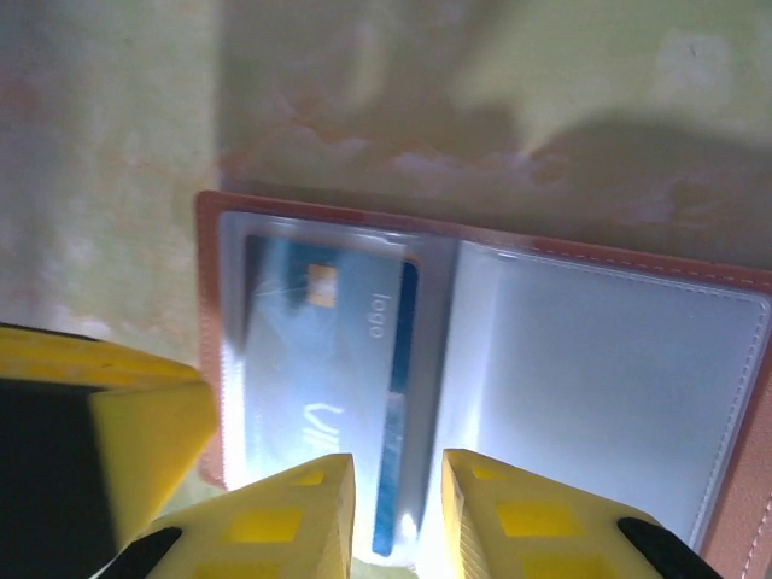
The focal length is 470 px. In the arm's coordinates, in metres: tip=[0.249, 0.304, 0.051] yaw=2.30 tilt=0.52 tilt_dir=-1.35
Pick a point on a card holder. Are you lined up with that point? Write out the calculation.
Card holder: at (604, 370)
Spot straight below the gripper: (444, 419)
Offset right in the picture ≈ 0.035 m
Offset up in the picture ≈ 0.017 m
Picture right, in the arm's axes = (cos(yaw), sin(yaw)) = (cos(2.30), sin(2.30)) = (-0.666, 0.746)
Picture up, in the arm's axes = (-sin(yaw), cos(yaw)) = (-0.746, -0.666)
Move = offset right · picture right + offset up · picture up = 0.035 · (-0.666, 0.746) + 0.017 · (-0.746, -0.666) = (-0.036, 0.015) m
New position = tip + move = (0.249, 0.304) + (-0.036, 0.015) = (0.213, 0.319) m
Distance to move = √((-0.036)² + 0.015²) = 0.039 m
Lined up (within 0.02 m)? 0.039 ≥ 0.02, so no
